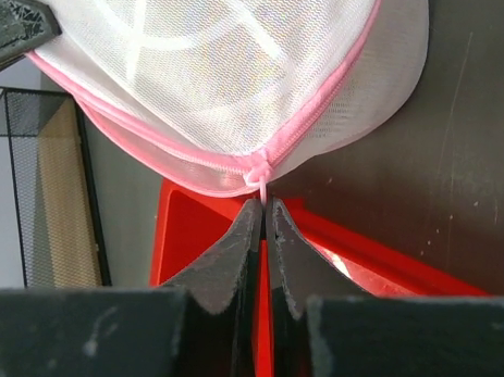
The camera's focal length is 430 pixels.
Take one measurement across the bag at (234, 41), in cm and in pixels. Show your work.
Actual size ≈ 19.1 cm
Endpoints: (51, 41), (427, 41)
Size in pixels = 427 − 51 = 376 px
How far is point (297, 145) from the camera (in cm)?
15.0
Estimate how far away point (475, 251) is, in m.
0.23
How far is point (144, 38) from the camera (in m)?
0.16
